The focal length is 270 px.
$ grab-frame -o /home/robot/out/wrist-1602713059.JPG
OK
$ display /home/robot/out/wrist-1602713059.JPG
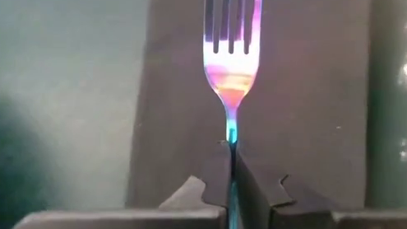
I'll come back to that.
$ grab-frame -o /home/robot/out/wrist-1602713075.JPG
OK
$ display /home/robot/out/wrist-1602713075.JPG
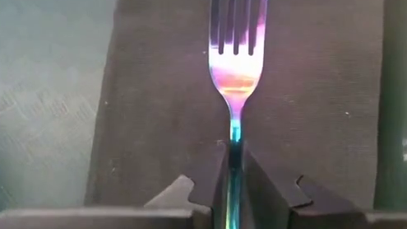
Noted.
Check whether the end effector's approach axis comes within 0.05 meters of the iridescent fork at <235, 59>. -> Yep.
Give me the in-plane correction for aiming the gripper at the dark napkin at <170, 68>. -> You'd go 0.028 meters to the left and 0.032 meters up.
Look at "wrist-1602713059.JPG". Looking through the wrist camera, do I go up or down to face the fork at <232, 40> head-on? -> Move up in the image.
